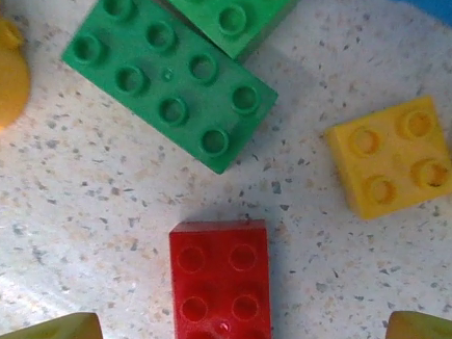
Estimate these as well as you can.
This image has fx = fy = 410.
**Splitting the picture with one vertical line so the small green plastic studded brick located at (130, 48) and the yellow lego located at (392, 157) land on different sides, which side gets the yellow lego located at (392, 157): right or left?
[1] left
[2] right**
2

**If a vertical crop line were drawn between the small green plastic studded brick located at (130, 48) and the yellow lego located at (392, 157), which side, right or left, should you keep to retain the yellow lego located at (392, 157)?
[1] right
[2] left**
1

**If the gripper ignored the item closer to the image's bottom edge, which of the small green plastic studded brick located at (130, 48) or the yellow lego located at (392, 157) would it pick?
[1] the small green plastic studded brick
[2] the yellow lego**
1

